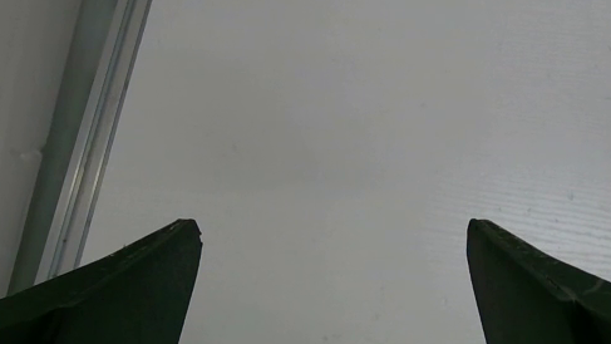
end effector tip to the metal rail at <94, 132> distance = 15 inches
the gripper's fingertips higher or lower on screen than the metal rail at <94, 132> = lower
